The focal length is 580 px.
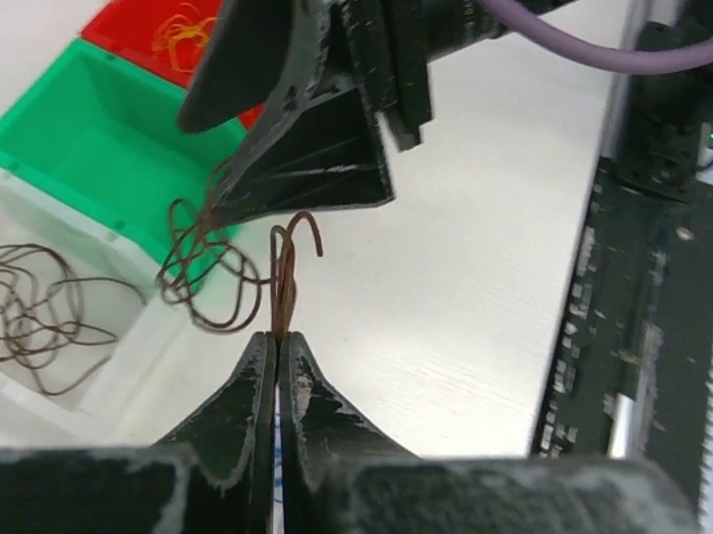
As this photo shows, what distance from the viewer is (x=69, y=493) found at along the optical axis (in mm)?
30

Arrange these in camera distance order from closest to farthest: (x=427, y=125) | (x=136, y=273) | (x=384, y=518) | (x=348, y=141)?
(x=384, y=518) < (x=348, y=141) < (x=136, y=273) < (x=427, y=125)

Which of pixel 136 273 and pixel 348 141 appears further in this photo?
pixel 136 273

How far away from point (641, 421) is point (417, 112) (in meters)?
0.346

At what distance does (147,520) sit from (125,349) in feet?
1.213

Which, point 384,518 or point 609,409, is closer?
point 384,518

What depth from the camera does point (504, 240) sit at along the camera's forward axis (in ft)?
1.633

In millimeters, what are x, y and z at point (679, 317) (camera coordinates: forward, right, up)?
(491, 254, -40)

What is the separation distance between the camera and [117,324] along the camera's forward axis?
413mm

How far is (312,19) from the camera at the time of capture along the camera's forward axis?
0.537ft

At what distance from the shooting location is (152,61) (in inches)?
16.39

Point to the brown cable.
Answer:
[283, 282]

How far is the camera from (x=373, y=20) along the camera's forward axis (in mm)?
166

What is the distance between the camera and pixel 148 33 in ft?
1.585

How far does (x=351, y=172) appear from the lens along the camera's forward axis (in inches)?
9.02

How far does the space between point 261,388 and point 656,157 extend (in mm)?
533

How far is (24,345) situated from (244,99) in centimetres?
26.4

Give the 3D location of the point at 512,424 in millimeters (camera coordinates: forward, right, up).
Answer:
(439, 112, -116)
